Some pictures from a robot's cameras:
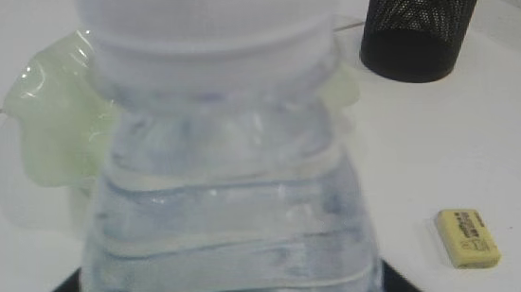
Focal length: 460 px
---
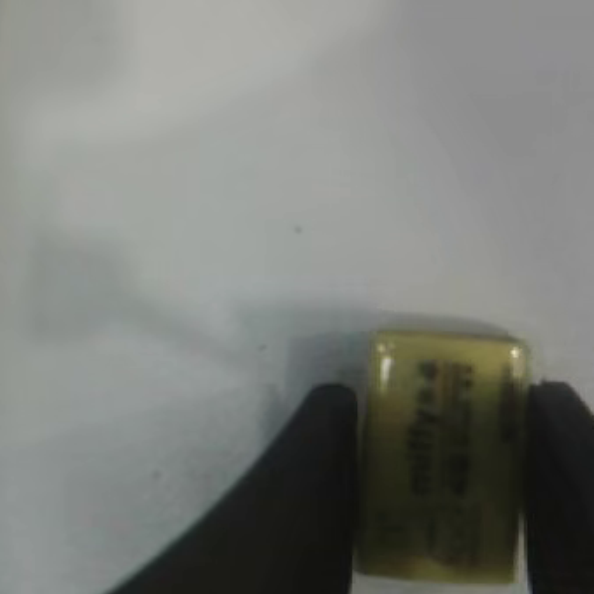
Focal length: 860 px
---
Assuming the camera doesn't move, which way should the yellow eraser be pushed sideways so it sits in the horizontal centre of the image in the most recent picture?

left

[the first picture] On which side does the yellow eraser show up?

right

